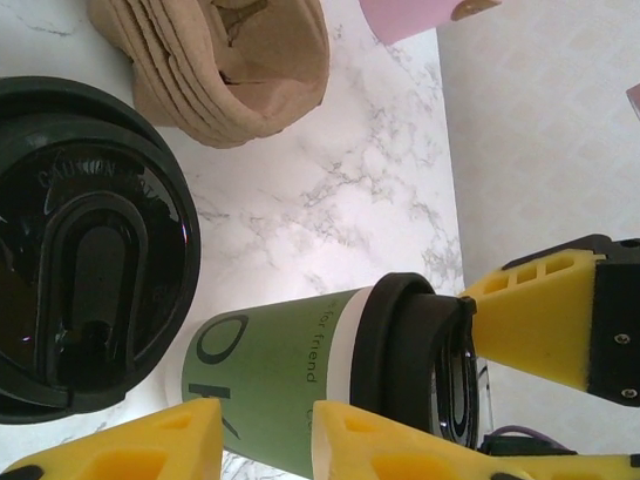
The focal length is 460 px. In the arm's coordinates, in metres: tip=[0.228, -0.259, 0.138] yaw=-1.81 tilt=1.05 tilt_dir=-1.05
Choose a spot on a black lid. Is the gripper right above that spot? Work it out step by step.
Black lid: at (46, 251)
Going straight down, the gripper lands at: (137, 401)
Offset right in the image ≈ -0.030 m
Offset up in the image ≈ 0.036 m
Image right, in the arm's axes = (cos(yaw), sin(yaw)) = (cos(-1.81), sin(-1.81)) = (-0.237, -0.972)
Image up, in the arm's axes = (-sin(yaw), cos(yaw)) = (0.972, -0.237)
Move = offset right × image right + offset up × image up = -0.030 × (-0.237, -0.972) + 0.036 × (0.972, -0.237) = (0.042, 0.021) m
Target = tip + move = (0.228, -0.259) + (0.042, 0.021) = (0.270, -0.238) m
Distance to move = √(0.042² + 0.021²) = 0.047 m
Lined up (within 0.02 m)? 0.047 ≥ 0.02, so no
